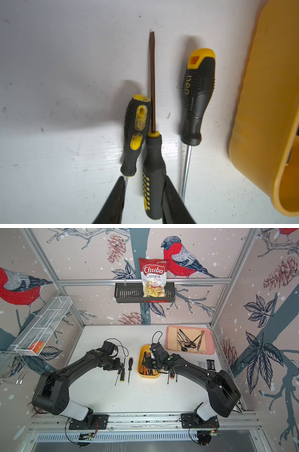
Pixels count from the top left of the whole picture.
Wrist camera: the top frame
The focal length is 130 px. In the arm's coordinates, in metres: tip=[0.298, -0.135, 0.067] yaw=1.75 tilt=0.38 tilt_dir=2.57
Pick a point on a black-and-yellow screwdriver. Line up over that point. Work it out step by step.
Black-and-yellow screwdriver: at (153, 159)
Going straight down, the gripper lands at: (134, 155)
Offset right in the picture ≈ 0.021 m
Offset up in the picture ≈ -0.007 m
Picture right, in the arm's axes = (cos(yaw), sin(yaw)) = (cos(1.75), sin(1.75)) = (-0.178, 0.984)
Picture up, in the arm's axes = (-sin(yaw), cos(yaw)) = (-0.984, -0.178)
Move = offset right × picture right + offset up × picture up = 0.021 × (-0.178, 0.984) + (-0.007) × (-0.984, -0.178) = (0.003, 0.022) m
New position = tip + move = (0.298, -0.135) + (0.003, 0.022) = (0.301, -0.113) m
Length of the move = √(0.003² + 0.022²) = 0.022 m
Lined up before the move (within 0.02 m)? 0.022 ≥ 0.02, so no
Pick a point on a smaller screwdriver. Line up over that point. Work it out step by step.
Smaller screwdriver: at (134, 131)
Going straight down, the gripper lands at: (134, 155)
Offset right in the picture ≈ 0.001 m
Offset up in the picture ≈ 0.025 m
Picture right, in the arm's axes = (cos(yaw), sin(yaw)) = (cos(1.75), sin(1.75)) = (-0.178, 0.984)
Picture up, in the arm's axes = (-sin(yaw), cos(yaw)) = (-0.984, -0.178)
Move = offset right × picture right + offset up × picture up = 0.001 × (-0.178, 0.984) + 0.025 × (-0.984, -0.178) = (-0.025, -0.003) m
New position = tip + move = (0.298, -0.135) + (-0.025, -0.003) = (0.273, -0.138) m
Length of the move = √((-0.025)² + (-0.003)²) = 0.025 m
Lined up before the move (within 0.02 m)? 0.025 ≥ 0.02, so no
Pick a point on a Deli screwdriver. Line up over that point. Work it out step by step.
Deli screwdriver: at (197, 97)
Going straight down, the gripper lands at: (134, 155)
Offset right in the picture ≈ 0.063 m
Offset up in the picture ≈ 0.054 m
Picture right, in the arm's axes = (cos(yaw), sin(yaw)) = (cos(1.75), sin(1.75)) = (-0.178, 0.984)
Picture up, in the arm's axes = (-sin(yaw), cos(yaw)) = (-0.984, -0.178)
Move = offset right × picture right + offset up × picture up = 0.063 × (-0.178, 0.984) + 0.054 × (-0.984, -0.178) = (-0.064, 0.052) m
New position = tip + move = (0.298, -0.135) + (-0.064, 0.052) = (0.234, -0.083) m
Length of the move = √((-0.064)² + 0.052²) = 0.082 m
Lined up before the move (within 0.02 m)? 0.082 ≥ 0.02, so no
